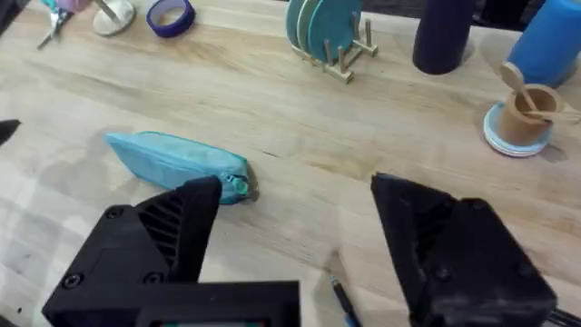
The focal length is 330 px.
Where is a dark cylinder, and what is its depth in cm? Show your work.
Location: (442, 32)
Opposite edges: (418, 28), (466, 40)
Size in pixels = √((466 − 418)² + (40 − 28)²) = 49 px
Physical size ≈ 6.9 cm
Distance from the camera = focal length × physical size ÷ size in pixels = 330 × 6.9 ÷ 49 = 46.5 cm
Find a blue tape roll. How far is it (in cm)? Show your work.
Location: (166, 31)
Opposite edges: (146, 19), (194, 19)
Size in pixels = 194 − 146 = 48 px
Physical size ≈ 10.1 cm
Distance from the camera = focal length × physical size ÷ size in pixels = 330 × 10.1 ÷ 48 = 69.4 cm
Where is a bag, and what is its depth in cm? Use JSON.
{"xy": [168, 159], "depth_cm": 45.3}
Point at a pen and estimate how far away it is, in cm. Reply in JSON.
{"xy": [349, 313], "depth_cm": 40.7}
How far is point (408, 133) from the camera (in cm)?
49.4
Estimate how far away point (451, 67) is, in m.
0.512
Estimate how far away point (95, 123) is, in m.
0.635
